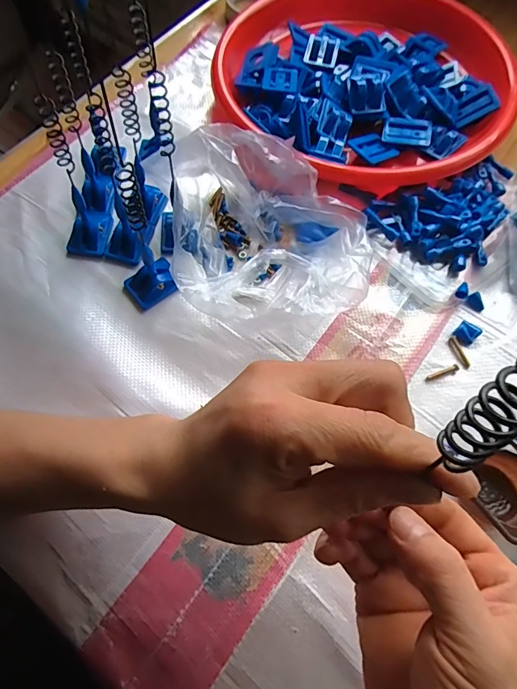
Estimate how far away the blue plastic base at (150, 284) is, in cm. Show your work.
Opposite edges: (126, 294), (170, 264)
Physical span: about 4.5 cm
Apparent span = sqrt((170 - 126)^2 + (294 - 264)^2) = 53 px
Focal length: about 420 px
Depth = focal length * physical span / apparent span = 420 * 4.5 / 53 = 35.7 cm
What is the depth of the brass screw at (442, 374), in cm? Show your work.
Opposite edges: (424, 380), (459, 367)
Physical span: about 2.9 cm
Apparent span = sqrt((459 - 424)^2 + (380 - 367)^2) = 37 px
Depth = focal length * physical span / apparent span = 420 * 2.9 / 37 = 32.9 cm
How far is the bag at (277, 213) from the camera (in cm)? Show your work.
Opposite edges: (172, 256), (373, 255)
Physical span: about 17.0 cm
Apparent span = sqrt((373 - 172)^2 + (256 - 255)^2) = 201 px
Depth = focal length * physical span / apparent span = 420 * 17.0 / 201 = 35.5 cm
